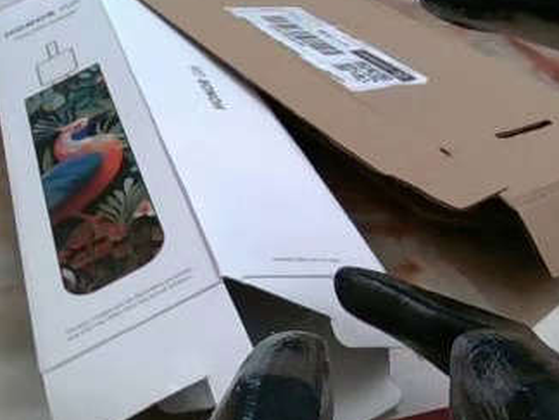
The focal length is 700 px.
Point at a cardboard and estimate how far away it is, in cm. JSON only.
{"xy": [106, 89], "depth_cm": 28.3}
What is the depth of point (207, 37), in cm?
32.5
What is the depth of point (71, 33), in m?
0.321
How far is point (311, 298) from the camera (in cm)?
19.9
